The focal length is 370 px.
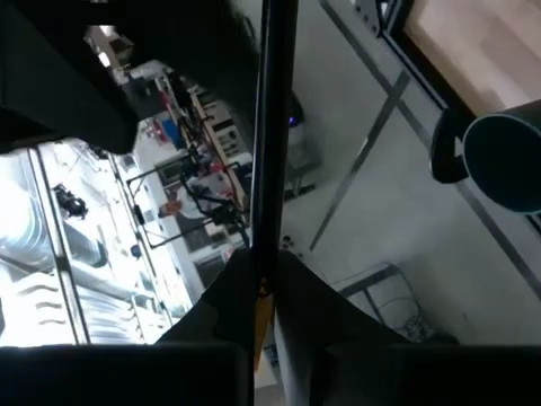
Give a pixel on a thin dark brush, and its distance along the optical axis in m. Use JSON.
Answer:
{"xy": [263, 135], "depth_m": 0.084}

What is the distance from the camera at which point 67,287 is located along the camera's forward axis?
3.140 m

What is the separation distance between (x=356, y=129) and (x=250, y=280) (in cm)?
273.4

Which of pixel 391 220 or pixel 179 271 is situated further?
pixel 179 271

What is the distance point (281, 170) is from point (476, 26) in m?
0.399

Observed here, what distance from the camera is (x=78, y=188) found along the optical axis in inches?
138.05

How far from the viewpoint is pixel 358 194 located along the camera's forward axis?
3.123 m

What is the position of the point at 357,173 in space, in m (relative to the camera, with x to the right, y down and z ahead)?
(0.686, -0.237, 2.984)

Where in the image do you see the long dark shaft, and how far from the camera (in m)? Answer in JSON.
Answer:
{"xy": [265, 90], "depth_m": 0.081}

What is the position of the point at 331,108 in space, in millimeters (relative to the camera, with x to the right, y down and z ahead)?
(475, -741, 2936)

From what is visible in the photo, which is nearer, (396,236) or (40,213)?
(396,236)

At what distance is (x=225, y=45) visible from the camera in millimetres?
115

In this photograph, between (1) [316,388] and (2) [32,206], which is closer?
(1) [316,388]

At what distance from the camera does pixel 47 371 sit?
3.3 centimetres

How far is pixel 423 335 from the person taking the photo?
2.778 m

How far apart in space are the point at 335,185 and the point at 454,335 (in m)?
1.565

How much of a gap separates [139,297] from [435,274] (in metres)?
2.812

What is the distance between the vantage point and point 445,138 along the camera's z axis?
447 mm

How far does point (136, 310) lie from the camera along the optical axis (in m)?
3.709
